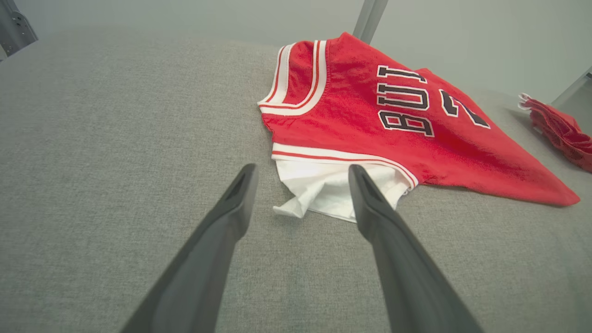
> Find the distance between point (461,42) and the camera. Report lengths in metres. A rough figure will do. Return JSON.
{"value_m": 0.68}
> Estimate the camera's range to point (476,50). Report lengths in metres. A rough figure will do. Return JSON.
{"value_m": 0.70}
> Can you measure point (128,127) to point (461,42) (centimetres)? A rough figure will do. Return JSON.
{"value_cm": 89}
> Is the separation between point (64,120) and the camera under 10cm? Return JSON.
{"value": false}
